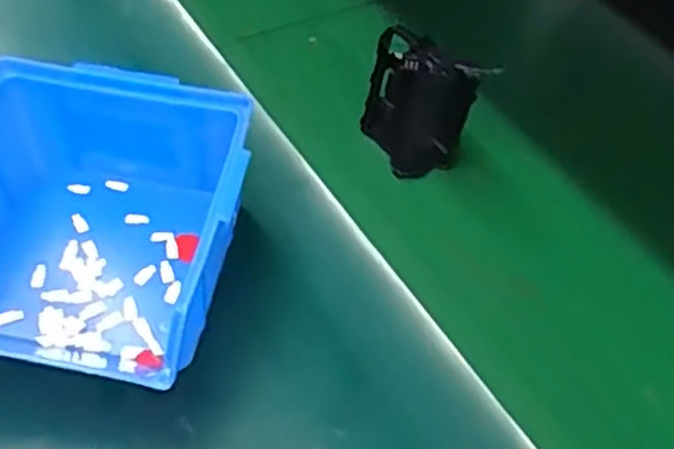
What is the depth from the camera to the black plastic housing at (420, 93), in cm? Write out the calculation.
Opposite edges: (438, 49), (394, 175)
Actual size parallel to the image plane ≈ 7.2 cm
Size in the image = √((438 − 394)² + (175 − 49)²) = 133 px
Focal length ≈ 760 px
Distance = focal length × actual size / size in the image = 760 × 7.2 / 133 = 41.1 cm
